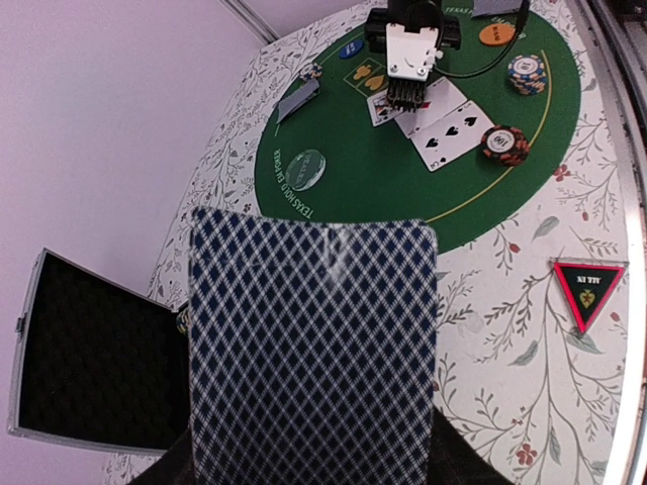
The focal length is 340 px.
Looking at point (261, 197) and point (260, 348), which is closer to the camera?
point (260, 348)

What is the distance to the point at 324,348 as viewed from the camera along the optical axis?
70mm

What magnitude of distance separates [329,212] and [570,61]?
1.116 ft

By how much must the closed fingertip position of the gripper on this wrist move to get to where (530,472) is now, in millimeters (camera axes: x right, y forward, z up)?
(151, 83, -118)

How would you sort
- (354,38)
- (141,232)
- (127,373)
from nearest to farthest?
1. (127,373)
2. (354,38)
3. (141,232)

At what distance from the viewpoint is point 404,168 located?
36.0cm

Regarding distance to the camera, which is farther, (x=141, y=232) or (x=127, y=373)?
(x=141, y=232)

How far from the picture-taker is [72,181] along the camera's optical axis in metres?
0.48

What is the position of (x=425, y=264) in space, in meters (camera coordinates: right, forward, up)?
(0.024, 0.076, -0.006)

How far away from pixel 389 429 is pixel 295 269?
0.04 metres

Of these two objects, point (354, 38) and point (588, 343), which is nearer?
point (588, 343)

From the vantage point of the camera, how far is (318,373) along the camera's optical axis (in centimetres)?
6.8

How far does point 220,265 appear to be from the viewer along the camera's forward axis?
0.231 ft

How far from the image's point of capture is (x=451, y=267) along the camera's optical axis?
11.30 inches

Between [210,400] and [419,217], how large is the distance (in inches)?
11.55

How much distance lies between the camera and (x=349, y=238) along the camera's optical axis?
0.08 m

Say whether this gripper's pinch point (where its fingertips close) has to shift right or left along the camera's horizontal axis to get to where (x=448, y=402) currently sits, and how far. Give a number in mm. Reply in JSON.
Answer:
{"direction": "right", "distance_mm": 100}

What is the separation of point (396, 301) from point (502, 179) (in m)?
0.27

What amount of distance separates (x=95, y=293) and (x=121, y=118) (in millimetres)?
368

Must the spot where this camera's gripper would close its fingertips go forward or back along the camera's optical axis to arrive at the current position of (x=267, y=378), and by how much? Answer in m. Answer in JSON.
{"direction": "back", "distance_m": 0.027}

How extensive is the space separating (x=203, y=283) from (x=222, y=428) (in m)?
0.03

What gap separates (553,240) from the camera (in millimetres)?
239

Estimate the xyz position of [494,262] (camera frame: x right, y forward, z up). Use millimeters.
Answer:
(146, 265, -20)

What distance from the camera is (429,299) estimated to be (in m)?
0.07

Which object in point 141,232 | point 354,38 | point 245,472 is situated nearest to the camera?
point 245,472

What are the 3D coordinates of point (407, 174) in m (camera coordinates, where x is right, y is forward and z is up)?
(0.092, 0.354, 0.068)

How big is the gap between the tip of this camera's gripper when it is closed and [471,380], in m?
0.19
